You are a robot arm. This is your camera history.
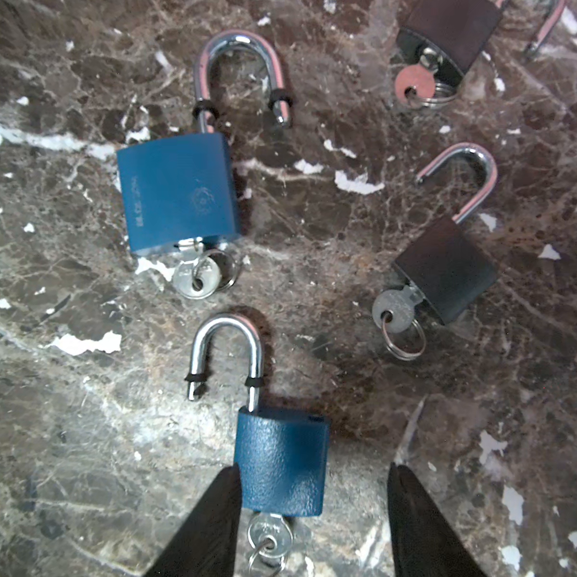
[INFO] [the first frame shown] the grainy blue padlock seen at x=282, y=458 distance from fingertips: 34 mm
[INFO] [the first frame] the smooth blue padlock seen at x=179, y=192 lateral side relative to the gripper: left
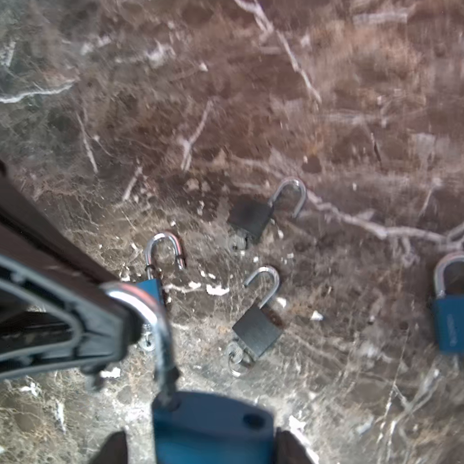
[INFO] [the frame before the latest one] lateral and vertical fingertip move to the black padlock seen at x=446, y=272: 54 mm to the right; 40 mm up
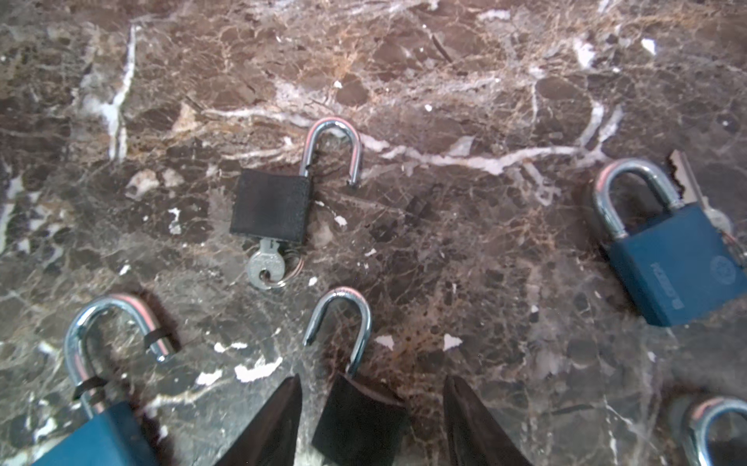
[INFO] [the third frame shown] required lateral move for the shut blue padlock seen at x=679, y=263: right
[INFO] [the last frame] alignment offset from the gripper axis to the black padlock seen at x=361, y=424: 3 mm to the left; 15 mm down
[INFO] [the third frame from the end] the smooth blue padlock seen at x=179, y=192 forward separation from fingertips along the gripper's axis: 69 mm
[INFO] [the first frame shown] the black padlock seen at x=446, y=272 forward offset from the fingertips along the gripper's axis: 54 mm
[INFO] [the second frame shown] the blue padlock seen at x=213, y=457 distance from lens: 81 mm
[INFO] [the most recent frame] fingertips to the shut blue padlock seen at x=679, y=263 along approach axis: 23 mm
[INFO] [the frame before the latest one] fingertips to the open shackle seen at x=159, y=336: 36 mm
